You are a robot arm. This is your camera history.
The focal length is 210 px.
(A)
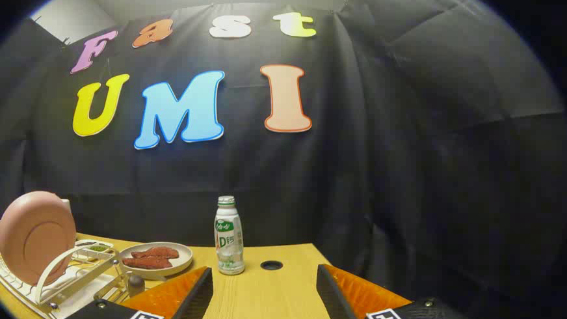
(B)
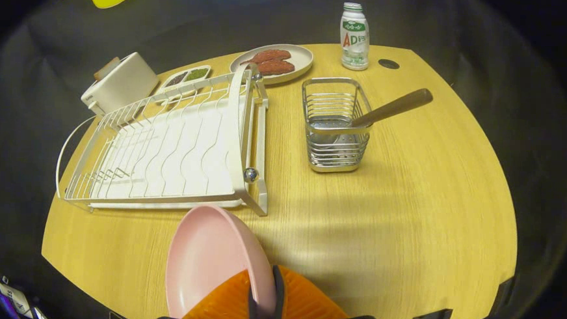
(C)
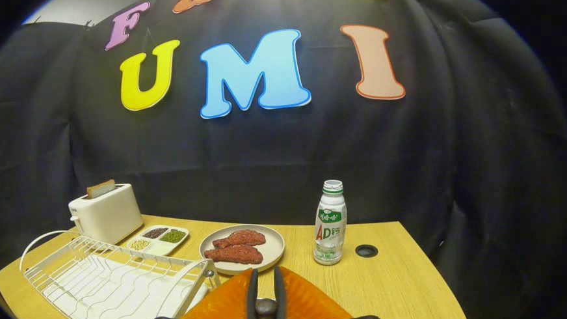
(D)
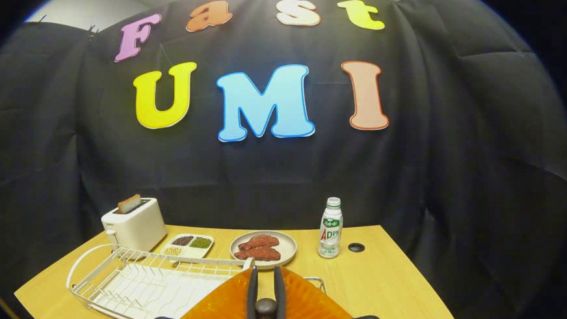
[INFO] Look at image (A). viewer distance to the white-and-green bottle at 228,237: 15.4 inches
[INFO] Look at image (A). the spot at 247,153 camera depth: 25.7 inches
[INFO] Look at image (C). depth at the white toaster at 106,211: 16.8 inches
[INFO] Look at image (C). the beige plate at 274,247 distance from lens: 18.0 inches
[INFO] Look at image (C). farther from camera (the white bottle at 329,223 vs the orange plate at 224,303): the white bottle
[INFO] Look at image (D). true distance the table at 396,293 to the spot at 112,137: 49.1 inches
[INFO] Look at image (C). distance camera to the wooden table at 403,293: 9.9 inches
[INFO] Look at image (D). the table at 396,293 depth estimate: 13.3 inches
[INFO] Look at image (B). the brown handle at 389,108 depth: 6.4 inches
